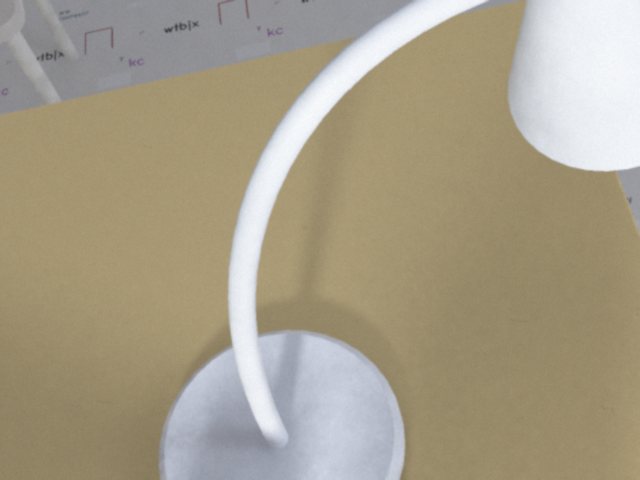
between pixel (296, 177) and pixel (556, 426) which is further from camera Answer: pixel (296, 177)
Which one is farther, camera-wise: pixel (286, 170) or pixel (610, 181)? Answer: Pixel (610, 181) lies farther out.
How far is pixel (343, 59) from where the picture was taken? A rough figure will do. Answer: 0.37 m from the camera.
Tell me if pixel (570, 177) is farther away than pixel (633, 115). Write 1 for yes and 0 for no. Answer: 1
Determine the distance from pixel (633, 115) to pixel (296, 177). A rough figure will do. Answer: roughly 0.32 m
